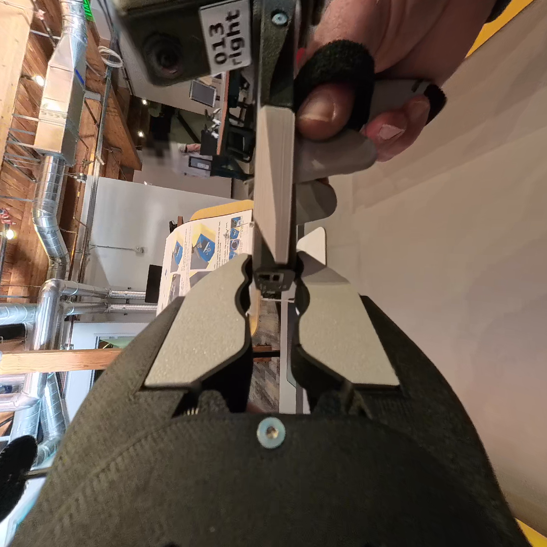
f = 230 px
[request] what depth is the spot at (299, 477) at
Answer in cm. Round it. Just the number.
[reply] 4
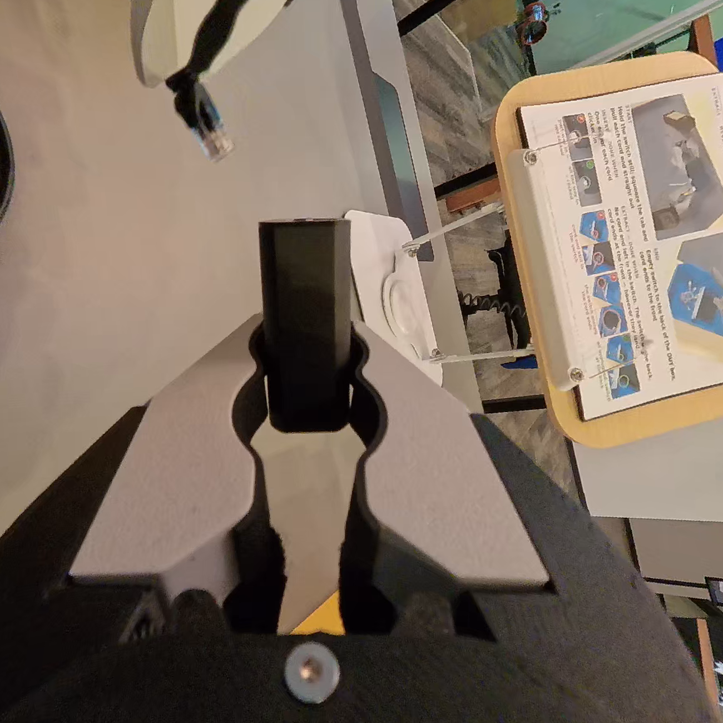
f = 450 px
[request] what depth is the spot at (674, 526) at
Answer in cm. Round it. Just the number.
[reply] 468
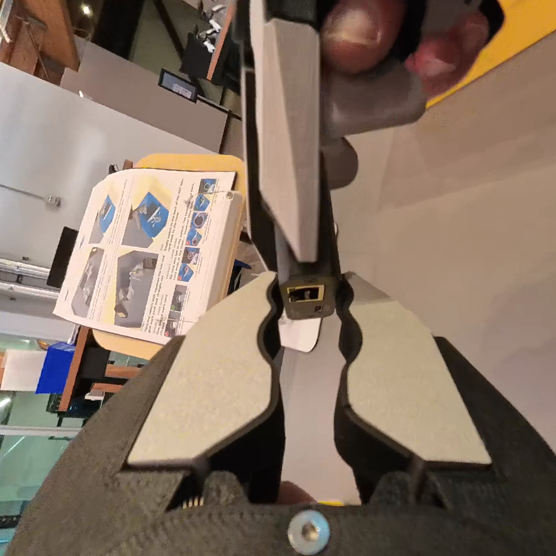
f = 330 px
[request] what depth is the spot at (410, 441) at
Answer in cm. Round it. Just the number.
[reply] 6
